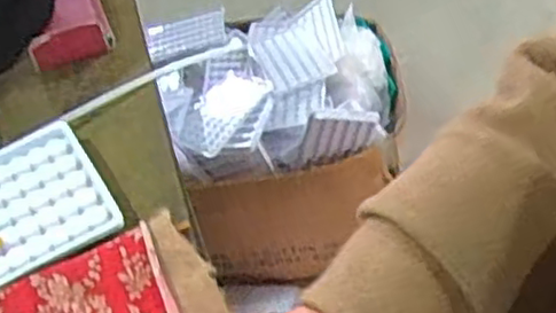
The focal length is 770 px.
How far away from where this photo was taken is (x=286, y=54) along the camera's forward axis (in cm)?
103.4

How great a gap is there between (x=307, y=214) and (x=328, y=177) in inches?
3.42

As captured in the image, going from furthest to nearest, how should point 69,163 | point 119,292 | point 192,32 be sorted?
point 192,32 → point 69,163 → point 119,292

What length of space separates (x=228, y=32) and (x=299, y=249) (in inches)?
13.39

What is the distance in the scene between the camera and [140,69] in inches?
20.55

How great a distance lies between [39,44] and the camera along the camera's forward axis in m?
0.523

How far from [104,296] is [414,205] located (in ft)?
0.612

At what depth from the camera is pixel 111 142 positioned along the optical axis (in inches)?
19.51

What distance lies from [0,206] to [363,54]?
67.3 centimetres

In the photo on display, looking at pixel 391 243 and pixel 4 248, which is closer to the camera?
pixel 391 243

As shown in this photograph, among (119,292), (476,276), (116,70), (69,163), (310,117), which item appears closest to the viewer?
(476,276)

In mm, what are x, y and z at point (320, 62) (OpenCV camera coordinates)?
(56, -124, 1011)

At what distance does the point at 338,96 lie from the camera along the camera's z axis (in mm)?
989

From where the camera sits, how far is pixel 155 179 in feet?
1.534

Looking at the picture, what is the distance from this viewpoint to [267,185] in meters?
0.985

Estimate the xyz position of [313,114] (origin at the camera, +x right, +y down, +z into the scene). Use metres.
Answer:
(0.044, -0.052, 0.943)

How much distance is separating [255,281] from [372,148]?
0.330 meters

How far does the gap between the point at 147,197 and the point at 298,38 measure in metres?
0.626

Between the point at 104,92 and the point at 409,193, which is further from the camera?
the point at 104,92

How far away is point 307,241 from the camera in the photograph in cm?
110.7

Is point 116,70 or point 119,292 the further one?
point 116,70

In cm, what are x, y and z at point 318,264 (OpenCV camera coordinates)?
(6.1, 16.3, 115.8)

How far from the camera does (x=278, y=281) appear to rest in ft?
3.886
